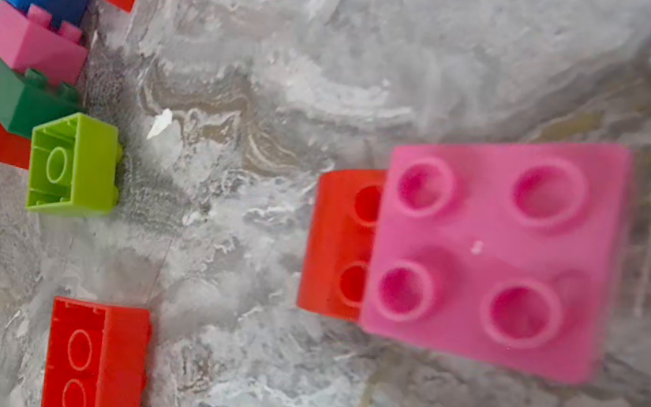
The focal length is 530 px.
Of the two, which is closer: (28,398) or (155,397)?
(155,397)

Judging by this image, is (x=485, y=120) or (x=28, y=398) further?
(x=28, y=398)

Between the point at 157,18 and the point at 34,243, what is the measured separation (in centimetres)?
10.8

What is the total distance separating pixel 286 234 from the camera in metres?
0.158

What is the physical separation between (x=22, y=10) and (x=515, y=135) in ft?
0.603

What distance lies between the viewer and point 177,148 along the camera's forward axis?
185mm

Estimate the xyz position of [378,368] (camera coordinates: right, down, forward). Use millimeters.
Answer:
(12, 38, 139)

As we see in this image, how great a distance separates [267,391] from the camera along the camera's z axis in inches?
5.95

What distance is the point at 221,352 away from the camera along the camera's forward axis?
161mm

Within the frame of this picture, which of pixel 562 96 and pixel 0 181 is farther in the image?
pixel 0 181

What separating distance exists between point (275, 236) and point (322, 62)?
47mm

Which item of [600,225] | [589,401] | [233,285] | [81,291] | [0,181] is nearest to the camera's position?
[600,225]

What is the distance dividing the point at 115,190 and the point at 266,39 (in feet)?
0.244

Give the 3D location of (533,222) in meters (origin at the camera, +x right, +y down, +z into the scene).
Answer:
(0.027, 0.003, 0.090)

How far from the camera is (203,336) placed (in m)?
0.165

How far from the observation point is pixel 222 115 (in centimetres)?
17.8

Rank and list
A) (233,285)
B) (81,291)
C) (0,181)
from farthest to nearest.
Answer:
(0,181) > (81,291) > (233,285)

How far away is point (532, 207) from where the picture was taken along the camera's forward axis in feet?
0.313

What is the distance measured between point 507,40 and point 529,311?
70mm

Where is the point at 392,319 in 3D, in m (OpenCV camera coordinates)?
(0.010, 0.019, 0.098)

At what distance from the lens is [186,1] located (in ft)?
0.640

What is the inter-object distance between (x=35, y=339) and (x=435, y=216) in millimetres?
187

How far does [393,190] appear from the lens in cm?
10.2
